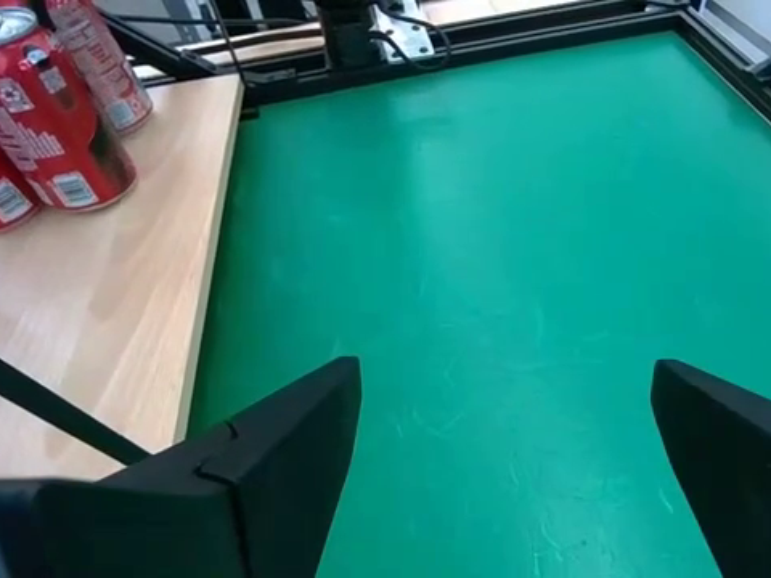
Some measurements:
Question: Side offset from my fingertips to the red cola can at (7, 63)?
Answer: I need to move sideways to line up with the red cola can at (7, 63), and the move is 11 in to the left.

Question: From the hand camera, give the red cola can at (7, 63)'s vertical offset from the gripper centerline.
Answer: In the wrist view, the vertical jog that puts the tool tip in line with the red cola can at (7, 63) is 3 in up.

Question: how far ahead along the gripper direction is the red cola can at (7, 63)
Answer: Projected onto the approach axis, the distance from the fingertips to the red cola can at (7, 63) comes to 9 in.

